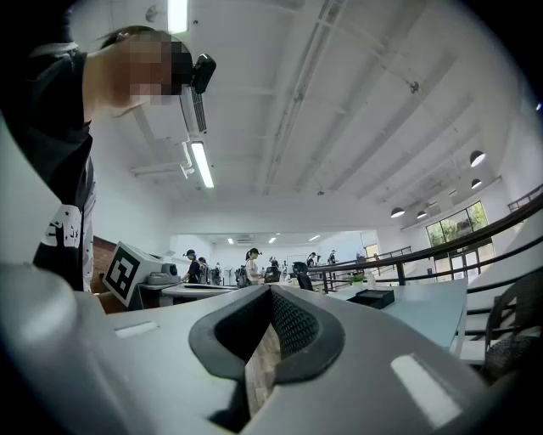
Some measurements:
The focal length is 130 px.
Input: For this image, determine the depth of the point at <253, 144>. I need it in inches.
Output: 98.0 in
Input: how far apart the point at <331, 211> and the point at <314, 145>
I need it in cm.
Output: 261.8 cm
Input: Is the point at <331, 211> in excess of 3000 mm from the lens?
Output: Yes
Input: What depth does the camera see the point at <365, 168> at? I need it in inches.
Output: 136.7 in
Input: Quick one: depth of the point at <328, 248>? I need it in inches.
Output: 231.6 in
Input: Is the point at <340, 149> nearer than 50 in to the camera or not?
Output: No
